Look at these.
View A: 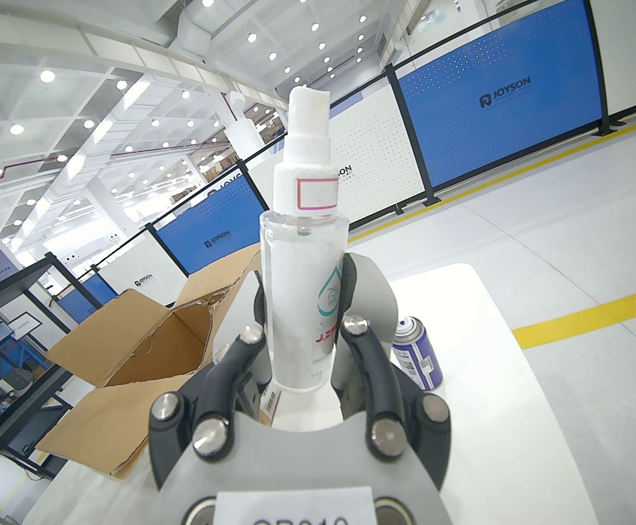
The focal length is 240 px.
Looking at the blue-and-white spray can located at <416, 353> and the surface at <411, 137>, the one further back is the surface at <411, 137>.
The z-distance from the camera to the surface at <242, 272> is 48.2 cm.
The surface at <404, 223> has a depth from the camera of 202.0 cm.
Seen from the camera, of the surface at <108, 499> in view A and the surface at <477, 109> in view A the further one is the surface at <477, 109> in view A.
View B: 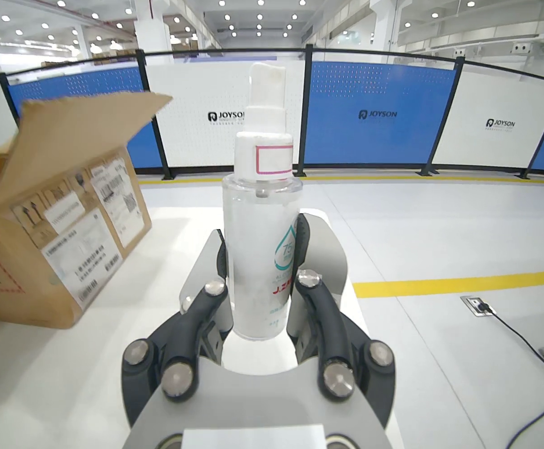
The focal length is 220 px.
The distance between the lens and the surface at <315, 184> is 210.8 cm.
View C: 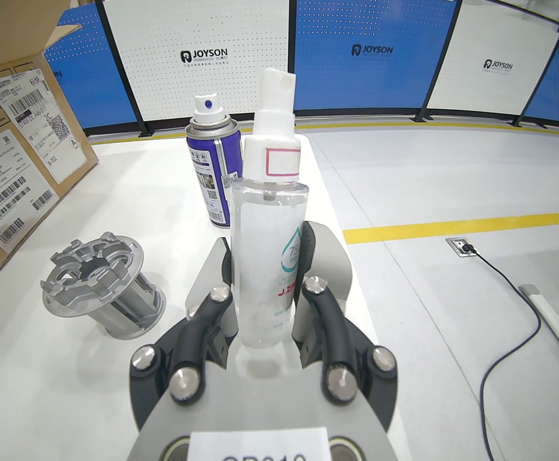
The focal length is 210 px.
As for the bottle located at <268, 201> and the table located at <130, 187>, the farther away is the table.
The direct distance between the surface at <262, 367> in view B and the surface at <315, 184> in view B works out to 200.5 cm.
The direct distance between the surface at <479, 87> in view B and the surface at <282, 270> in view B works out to 313.8 cm.
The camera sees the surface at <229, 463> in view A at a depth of 5.1 cm.
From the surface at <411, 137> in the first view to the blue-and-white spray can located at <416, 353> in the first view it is 227.7 cm.
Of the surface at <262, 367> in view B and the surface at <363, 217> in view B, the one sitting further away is the surface at <363, 217> in view B.
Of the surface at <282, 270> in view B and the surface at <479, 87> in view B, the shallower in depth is the surface at <282, 270> in view B.
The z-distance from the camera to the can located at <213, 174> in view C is 17.7 cm.
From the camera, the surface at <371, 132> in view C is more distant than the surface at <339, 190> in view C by 54.2 cm.
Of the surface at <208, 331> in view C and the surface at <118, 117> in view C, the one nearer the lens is the surface at <208, 331> in view C.
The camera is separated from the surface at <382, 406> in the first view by 6.1 cm.
